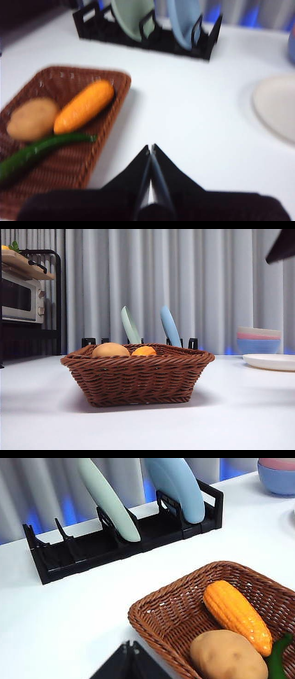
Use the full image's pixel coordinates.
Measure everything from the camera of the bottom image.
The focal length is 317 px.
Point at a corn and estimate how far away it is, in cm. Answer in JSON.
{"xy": [237, 616], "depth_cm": 39.9}
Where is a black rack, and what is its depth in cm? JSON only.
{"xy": [84, 548], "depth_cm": 66.8}
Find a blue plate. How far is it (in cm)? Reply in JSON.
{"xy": [174, 478], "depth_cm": 59.0}
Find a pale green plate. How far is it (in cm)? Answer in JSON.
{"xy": [108, 499], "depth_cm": 54.6}
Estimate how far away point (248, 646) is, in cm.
35.3
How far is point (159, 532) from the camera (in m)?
0.682
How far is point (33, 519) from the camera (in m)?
0.800
